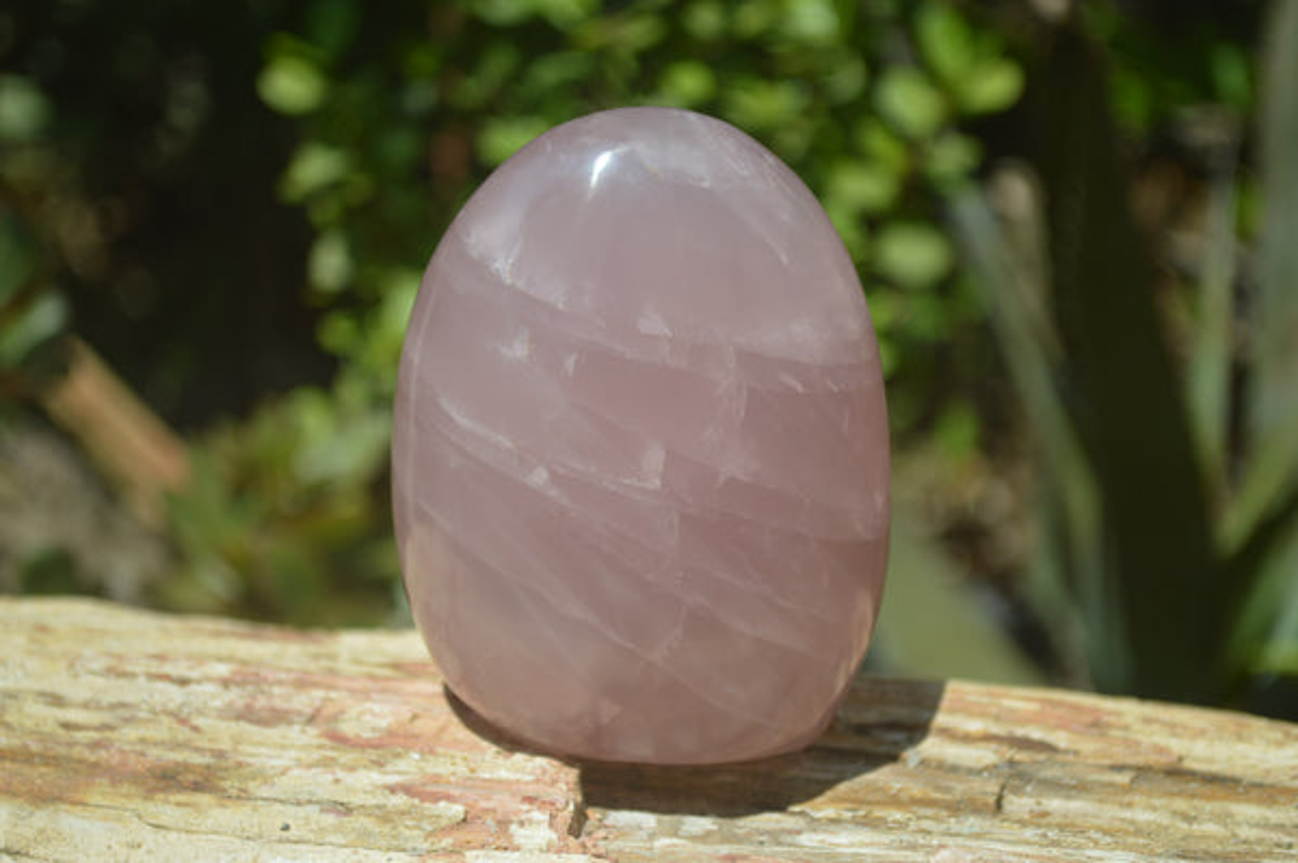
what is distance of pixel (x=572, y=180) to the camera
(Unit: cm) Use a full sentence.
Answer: Pixel (x=572, y=180) is at a depth of 36.0 cm.
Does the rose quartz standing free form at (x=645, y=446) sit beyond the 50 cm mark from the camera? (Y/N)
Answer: N
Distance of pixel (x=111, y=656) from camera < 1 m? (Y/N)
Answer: Y
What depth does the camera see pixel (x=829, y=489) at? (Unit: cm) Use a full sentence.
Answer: Pixel (x=829, y=489) sits 36.3 cm from the camera.
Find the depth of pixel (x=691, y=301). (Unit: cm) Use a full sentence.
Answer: The camera sees pixel (x=691, y=301) at a depth of 35.3 cm.
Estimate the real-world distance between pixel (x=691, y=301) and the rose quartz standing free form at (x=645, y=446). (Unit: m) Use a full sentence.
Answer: The actual distance between pixel (x=691, y=301) and the rose quartz standing free form at (x=645, y=446) is close to 0.026 m.
